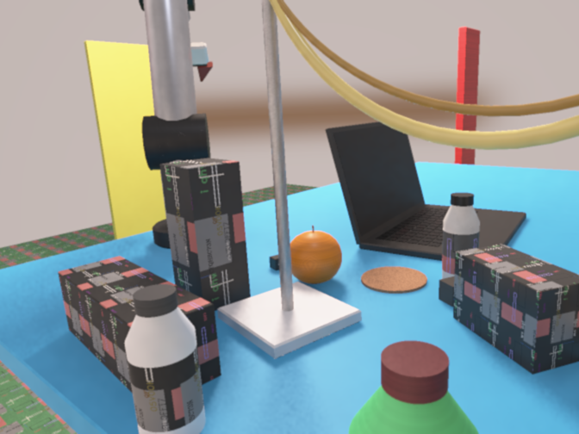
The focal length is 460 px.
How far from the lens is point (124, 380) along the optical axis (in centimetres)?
42.8

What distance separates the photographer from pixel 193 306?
16.28 inches

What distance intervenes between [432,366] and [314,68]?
0.292 meters

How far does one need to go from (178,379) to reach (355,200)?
50.3 cm

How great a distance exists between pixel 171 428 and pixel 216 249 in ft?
0.809

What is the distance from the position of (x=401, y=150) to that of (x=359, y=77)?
0.633 meters

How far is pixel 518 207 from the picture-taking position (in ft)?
3.225

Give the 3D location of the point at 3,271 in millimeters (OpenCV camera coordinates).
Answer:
(-458, 88, 775)

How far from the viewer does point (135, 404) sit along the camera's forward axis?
348 mm

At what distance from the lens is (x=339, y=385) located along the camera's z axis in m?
0.405

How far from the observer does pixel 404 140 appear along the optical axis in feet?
3.242

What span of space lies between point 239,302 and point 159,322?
8.94 inches

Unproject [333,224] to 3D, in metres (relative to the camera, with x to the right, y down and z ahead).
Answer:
(0.093, 0.015, 0.940)

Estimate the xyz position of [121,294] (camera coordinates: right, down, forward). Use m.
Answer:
(-0.160, 0.075, 0.452)

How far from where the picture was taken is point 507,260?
452mm

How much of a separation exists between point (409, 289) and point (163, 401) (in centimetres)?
35.2

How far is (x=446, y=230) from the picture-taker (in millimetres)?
592

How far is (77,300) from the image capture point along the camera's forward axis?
1.615ft
